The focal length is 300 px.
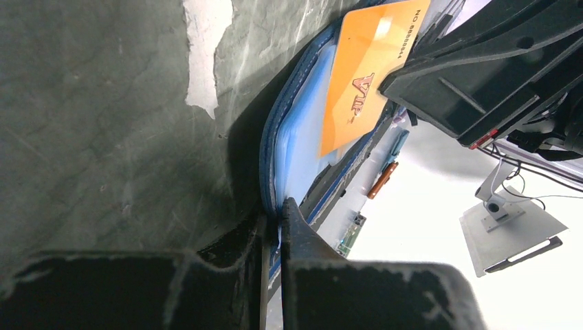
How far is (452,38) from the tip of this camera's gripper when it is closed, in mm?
140

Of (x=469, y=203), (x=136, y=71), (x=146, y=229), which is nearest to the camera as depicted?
(x=136, y=71)

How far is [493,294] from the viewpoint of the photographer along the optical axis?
30.61 inches

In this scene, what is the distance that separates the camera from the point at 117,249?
80 mm

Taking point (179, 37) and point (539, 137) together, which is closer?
point (179, 37)

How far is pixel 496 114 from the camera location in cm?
19.0

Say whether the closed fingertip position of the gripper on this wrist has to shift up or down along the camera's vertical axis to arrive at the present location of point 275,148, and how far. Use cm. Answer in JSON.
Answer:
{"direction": "up", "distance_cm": 2.4}

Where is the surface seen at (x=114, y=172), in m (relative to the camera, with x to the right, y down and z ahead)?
(-0.040, 0.001, 0.068)

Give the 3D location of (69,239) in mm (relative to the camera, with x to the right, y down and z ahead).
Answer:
(-49, 16, 65)

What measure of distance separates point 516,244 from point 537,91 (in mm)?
603

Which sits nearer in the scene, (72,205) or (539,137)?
(72,205)

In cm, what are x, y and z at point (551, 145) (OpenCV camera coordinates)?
(24.4, -2.0, 27.4)

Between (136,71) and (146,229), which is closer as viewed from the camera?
(136,71)

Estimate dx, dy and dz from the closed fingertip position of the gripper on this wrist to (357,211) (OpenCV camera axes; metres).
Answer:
(0.180, 0.098, 0.618)

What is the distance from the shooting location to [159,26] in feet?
0.20

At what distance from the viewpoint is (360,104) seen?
6.47 inches

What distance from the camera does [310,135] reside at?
5.28 inches

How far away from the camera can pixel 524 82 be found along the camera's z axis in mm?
176

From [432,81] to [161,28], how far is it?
0.16 metres

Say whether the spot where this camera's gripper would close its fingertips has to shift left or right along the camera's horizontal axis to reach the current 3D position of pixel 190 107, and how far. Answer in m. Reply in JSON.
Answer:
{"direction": "left", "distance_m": 0.021}

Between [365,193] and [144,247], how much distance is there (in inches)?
25.93

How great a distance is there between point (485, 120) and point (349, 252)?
67.6cm

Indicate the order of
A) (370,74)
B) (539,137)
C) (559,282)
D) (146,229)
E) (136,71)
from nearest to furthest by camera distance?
1. (136,71)
2. (146,229)
3. (370,74)
4. (539,137)
5. (559,282)

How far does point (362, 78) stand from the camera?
151mm

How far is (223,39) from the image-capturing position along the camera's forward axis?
0.08 meters

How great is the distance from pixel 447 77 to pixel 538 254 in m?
0.62

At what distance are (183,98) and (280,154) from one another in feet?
0.15
